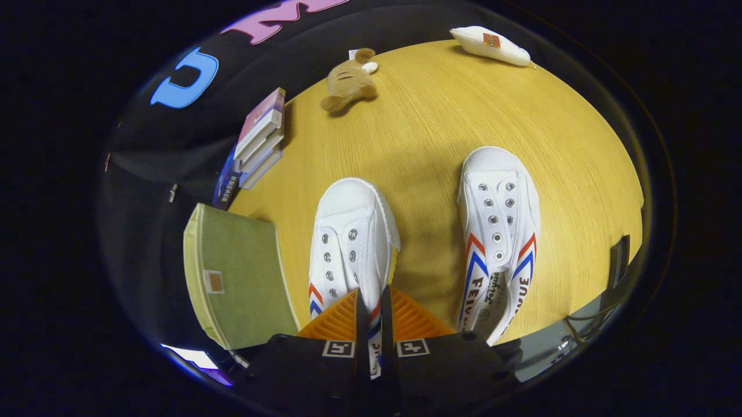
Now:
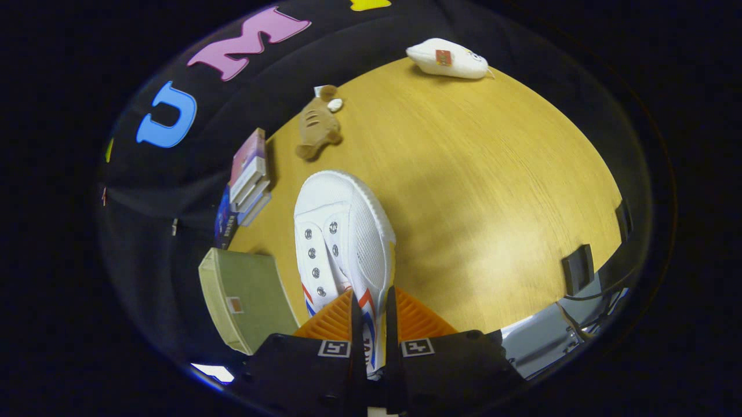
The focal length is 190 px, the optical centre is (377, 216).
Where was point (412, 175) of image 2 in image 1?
[466, 134]
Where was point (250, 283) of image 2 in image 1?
[239, 254]
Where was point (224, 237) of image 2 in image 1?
[222, 202]
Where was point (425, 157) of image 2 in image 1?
[480, 118]
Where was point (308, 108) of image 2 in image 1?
[339, 67]
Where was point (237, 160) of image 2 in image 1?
[251, 118]
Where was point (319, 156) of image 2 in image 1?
[347, 111]
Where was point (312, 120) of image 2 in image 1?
[344, 75]
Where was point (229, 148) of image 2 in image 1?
[244, 108]
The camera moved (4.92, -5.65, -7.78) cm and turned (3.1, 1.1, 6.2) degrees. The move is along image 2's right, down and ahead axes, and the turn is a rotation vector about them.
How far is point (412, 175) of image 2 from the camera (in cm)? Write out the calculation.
Match in image 1: (466, 134)
Lens distortion: too large to triangulate
Estimated depth ≈ 31.7 cm
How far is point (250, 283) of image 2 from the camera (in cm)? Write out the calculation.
Match in image 1: (239, 254)
Lens distortion: too large to triangulate
Estimated depth ≈ 31.8 cm
